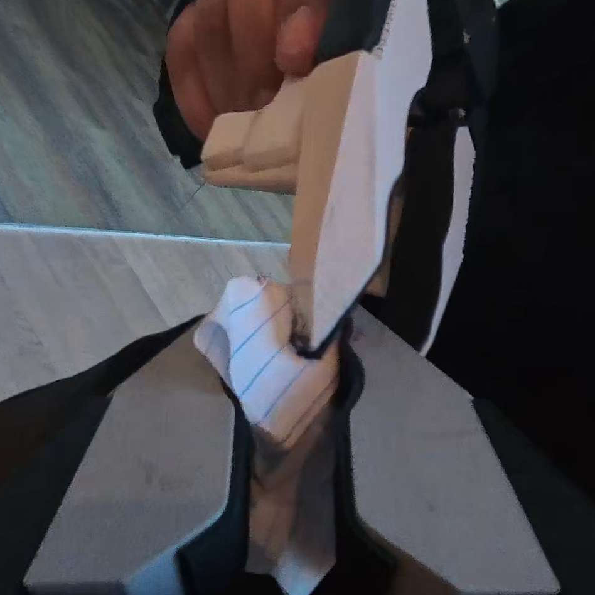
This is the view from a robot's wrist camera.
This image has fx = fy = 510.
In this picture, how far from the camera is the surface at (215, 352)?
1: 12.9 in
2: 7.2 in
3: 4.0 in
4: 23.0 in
3
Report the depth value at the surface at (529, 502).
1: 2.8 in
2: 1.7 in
1
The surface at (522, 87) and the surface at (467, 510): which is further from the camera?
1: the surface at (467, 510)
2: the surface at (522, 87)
2
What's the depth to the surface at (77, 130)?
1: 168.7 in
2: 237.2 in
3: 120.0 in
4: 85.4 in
4
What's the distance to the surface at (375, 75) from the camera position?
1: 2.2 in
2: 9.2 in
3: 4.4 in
3
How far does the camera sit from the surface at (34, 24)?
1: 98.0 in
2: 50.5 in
1
